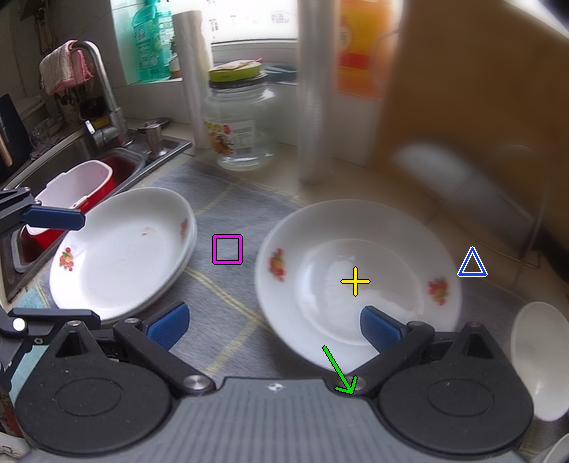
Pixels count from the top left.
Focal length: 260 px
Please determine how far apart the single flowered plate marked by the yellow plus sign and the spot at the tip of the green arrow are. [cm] 19.6 cm
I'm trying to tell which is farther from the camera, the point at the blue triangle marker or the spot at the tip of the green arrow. the point at the blue triangle marker
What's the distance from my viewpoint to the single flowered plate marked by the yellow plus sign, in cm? 23.9 cm
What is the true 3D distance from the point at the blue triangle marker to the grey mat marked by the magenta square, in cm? 28.1 cm
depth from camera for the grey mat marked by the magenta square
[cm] 27.0 cm
